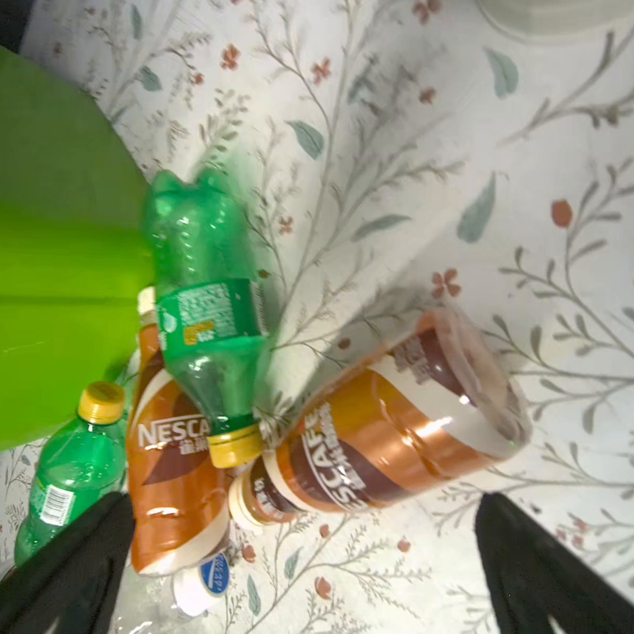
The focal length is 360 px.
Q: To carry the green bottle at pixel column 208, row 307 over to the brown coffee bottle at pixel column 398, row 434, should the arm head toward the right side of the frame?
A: yes
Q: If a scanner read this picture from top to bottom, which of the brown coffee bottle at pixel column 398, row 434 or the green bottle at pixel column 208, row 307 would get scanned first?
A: the green bottle
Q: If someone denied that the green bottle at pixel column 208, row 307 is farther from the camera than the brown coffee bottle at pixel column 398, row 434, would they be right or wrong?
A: wrong
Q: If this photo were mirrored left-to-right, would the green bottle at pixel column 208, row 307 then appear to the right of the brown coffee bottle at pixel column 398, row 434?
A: yes
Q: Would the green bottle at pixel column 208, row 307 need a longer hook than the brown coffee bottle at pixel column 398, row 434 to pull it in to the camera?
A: yes
